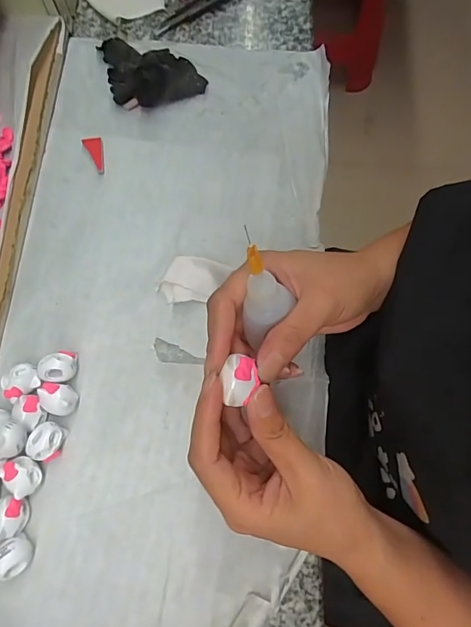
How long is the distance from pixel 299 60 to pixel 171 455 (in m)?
0.36

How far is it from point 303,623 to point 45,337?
10.34 inches

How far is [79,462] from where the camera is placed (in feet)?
0.95

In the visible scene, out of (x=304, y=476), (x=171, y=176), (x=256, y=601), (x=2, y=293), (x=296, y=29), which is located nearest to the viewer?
(x=304, y=476)

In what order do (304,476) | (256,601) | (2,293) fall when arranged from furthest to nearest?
(2,293), (256,601), (304,476)

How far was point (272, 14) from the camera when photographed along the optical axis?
40.4 centimetres

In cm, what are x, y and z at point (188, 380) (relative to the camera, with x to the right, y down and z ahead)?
(-3.4, 4.8, 30.1)

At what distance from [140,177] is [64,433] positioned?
0.694 feet

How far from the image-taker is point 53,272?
0.33 m

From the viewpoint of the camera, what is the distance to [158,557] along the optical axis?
0.28 m

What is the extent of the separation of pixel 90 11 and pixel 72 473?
0.42m

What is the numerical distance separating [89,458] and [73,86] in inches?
12.85

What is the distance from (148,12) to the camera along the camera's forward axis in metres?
0.40

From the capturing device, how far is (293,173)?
0.35m

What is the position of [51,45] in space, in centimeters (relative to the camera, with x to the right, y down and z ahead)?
(-16.3, -23.7, 36.9)

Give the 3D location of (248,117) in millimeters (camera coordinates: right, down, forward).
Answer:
(12, -174, 370)

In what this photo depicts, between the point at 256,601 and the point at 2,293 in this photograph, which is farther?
the point at 2,293

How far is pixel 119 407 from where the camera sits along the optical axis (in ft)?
0.97

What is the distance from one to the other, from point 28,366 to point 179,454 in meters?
0.12

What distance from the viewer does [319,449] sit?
0.29 m

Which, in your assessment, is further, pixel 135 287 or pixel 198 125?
pixel 198 125

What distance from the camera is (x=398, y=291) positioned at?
0.26 metres
